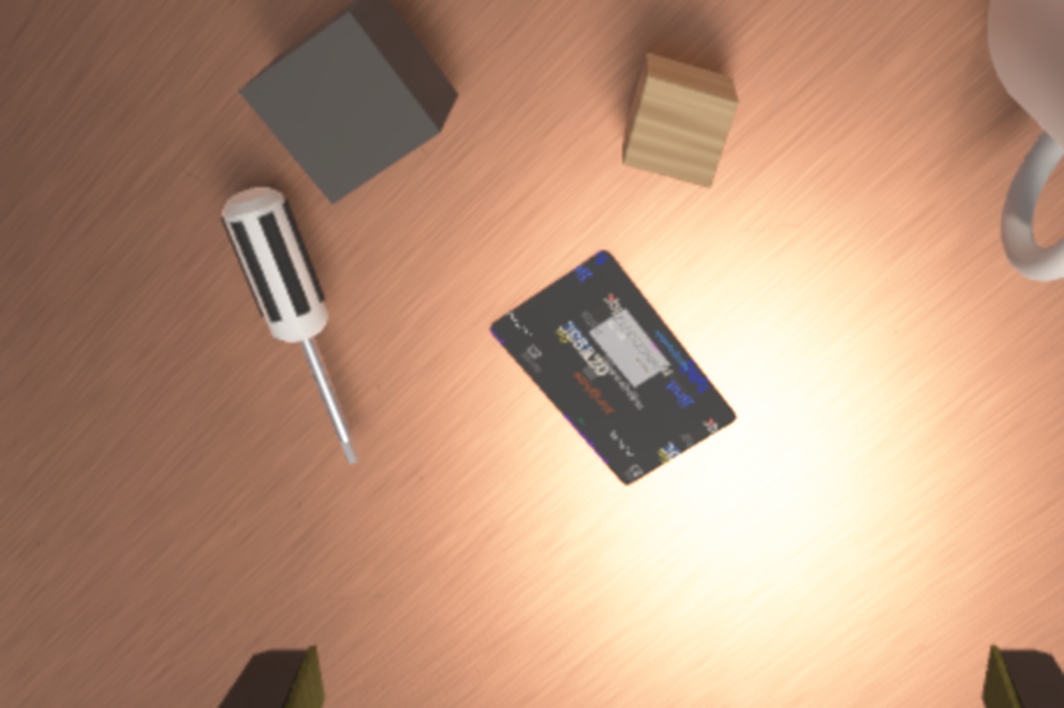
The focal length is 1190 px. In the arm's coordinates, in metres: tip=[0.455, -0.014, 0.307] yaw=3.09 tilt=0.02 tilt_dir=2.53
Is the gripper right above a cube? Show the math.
Cube: pixel (678, 121)
Spot straight below the gripper: (646, 98)
Offset right in the image ≈ 0.010 m
Offset up in the image ≈ -0.007 m
Image right, in the arm's axes = (cos(yaw), sin(yaw)) = (cos(3.09), sin(3.09)) = (-0.999, 0.052)
Image up, in the arm's axes = (-sin(yaw), cos(yaw)) = (-0.052, -0.999)
Move = offset right · image right + offset up · image up = 0.010 · (-0.999, 0.052) + (-0.007) · (-0.052, -0.999) = (-0.010, 0.008) m
Target = tip + move = (0.455, -0.014) + (-0.010, 0.008) = (0.445, -0.006) m
Distance to move = √((-0.010)² + 0.008²) = 0.013 m
Lined up (within 0.02 m)? 0.013 < 0.02, so yes
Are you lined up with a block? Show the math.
Block: pixel (352, 96)
Spot straight below the gripper: (646, 98)
Offset right in the image ≈ -0.085 m
Offset up in the image ≈ 0.004 m
Image right, in the arm's axes = (cos(yaw), sin(yaw)) = (cos(3.09), sin(3.09)) = (-0.999, 0.052)
Image up, in the arm's axes = (-sin(yaw), cos(yaw)) = (-0.052, -0.999)
Move = offset right · image right + offset up · image up = -0.085 · (-0.999, 0.052) + 0.004 · (-0.052, -0.999) = (0.085, -0.008) m
Target = tip + move = (0.455, -0.014) + (0.085, -0.008) = (0.540, -0.022) m
Distance to move = √(0.085² + (-0.008)²) = 0.085 m
Lined up (within 0.02 m)? 0.085 ≥ 0.02, so no
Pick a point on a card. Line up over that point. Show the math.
Card: pixel (614, 369)
Spot straight below the gripper: (646, 98)
Offset right in the image ≈ -0.011 m
Offset up in the image ≈ -0.109 m
Image right, in the arm's axes = (cos(yaw), sin(yaw)) = (cos(3.09), sin(3.09)) = (-0.999, 0.052)
Image up, in the arm's axes = (-sin(yaw), cos(yaw)) = (-0.052, -0.999)
Move = offset right · image right + offset up · image up = -0.011 · (-0.999, 0.052) + (-0.109) · (-0.052, -0.999) = (0.017, 0.108) m
Target = tip + move = (0.455, -0.014) + (0.017, 0.108) = (0.472, 0.094) m
Distance to move = √(0.017² + 0.108²) = 0.109 m
Lined up before the move (within 0.02 m)? 0.109 ≥ 0.02, so no
